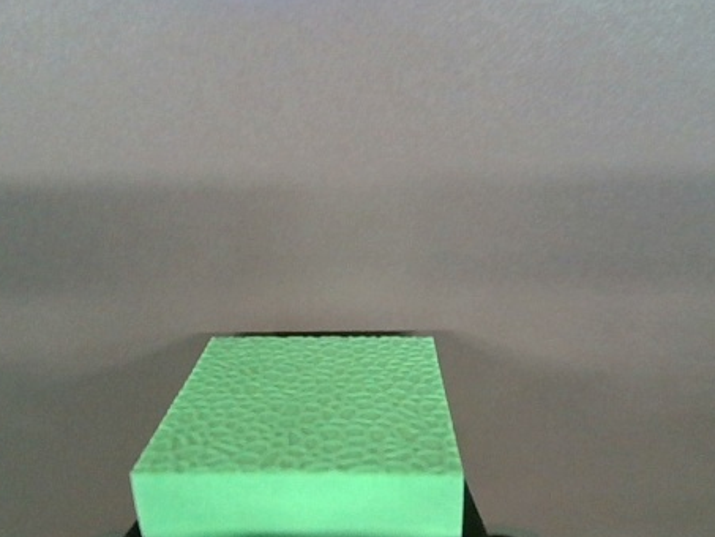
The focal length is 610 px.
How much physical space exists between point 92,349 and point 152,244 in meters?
0.038

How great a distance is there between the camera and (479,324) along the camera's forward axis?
6.95 inches

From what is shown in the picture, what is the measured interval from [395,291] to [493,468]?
0.066m

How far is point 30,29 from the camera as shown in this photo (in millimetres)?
152

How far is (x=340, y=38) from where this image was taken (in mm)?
153

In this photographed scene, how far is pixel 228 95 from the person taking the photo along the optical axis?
6.15 inches

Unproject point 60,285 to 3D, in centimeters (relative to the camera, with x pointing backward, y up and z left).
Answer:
(-17.1, -0.5, 8.3)

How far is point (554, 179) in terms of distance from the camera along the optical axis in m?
0.165

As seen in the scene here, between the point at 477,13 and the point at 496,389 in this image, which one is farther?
the point at 496,389

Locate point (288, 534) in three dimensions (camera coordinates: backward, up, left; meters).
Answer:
(-0.110, -0.048, 0.013)

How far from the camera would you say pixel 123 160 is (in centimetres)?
16.1

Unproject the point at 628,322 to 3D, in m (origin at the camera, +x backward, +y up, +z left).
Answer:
(-0.177, -0.016, -0.079)

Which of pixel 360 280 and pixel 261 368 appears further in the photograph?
pixel 360 280

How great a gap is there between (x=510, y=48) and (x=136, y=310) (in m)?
0.123

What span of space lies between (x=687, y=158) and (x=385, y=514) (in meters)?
0.124

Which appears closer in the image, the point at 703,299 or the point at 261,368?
the point at 261,368

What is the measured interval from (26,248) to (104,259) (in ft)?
0.073

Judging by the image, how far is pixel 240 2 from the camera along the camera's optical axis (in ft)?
0.492

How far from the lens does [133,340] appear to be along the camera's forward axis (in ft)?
0.576

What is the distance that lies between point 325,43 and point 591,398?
0.128 metres

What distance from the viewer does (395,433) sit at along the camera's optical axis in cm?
11.9
